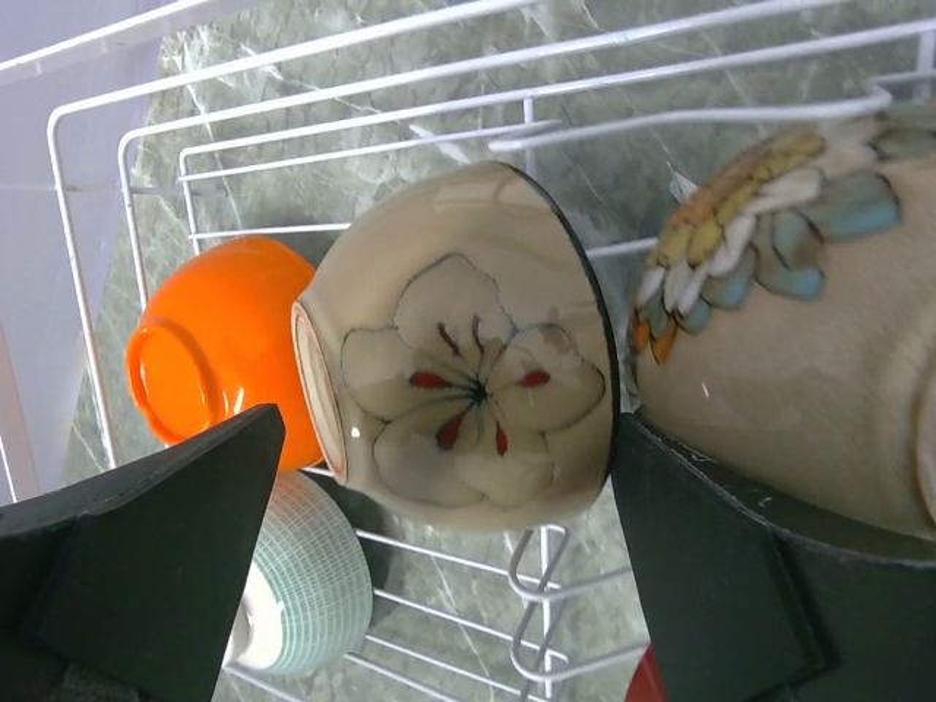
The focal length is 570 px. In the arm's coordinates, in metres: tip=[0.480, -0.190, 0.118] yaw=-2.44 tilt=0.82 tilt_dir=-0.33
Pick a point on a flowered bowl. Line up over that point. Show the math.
Flowered bowl: pixel (454, 337)
Spot straight below the gripper: (443, 422)
Error right in the picture ≈ 0.011 m
Error up in the picture ≈ 0.026 m
Picture right, in the arm's axes = (cos(yaw), sin(yaw)) = (cos(-2.44), sin(-2.44)) = (-0.764, -0.645)
Picture up, in the arm's axes = (-sin(yaw), cos(yaw)) = (0.645, -0.764)
Move = error right · picture right + error up · picture up = 0.011 · (-0.764, -0.645) + 0.026 · (0.645, -0.764) = (0.008, -0.027) m
New position = tip + move = (0.480, -0.190) + (0.008, -0.027) = (0.488, -0.217) m
Distance to move = √(0.008² + (-0.027)²) = 0.028 m
Lined up before moving (within 0.02 m)? 0.028 ≥ 0.02, so no
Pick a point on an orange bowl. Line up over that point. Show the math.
Orange bowl: pixel (209, 350)
Spot straight below the gripper: (443, 422)
Error right in the picture ≈ -0.124 m
Error up in the picture ≈ 0.002 m
Picture right, in the arm's axes = (cos(yaw), sin(yaw)) = (cos(-2.44), sin(-2.44)) = (-0.764, -0.645)
Picture up, in the arm's axes = (-sin(yaw), cos(yaw)) = (0.645, -0.764)
Move = error right · picture right + error up · picture up = -0.124 · (-0.764, -0.645) + 0.002 · (0.645, -0.764) = (0.096, 0.078) m
New position = tip + move = (0.480, -0.190) + (0.096, 0.078) = (0.576, -0.112) m
Distance to move = √(0.096² + 0.078²) = 0.124 m
Lined up before moving (within 0.02 m)? 0.124 ≥ 0.02, so no
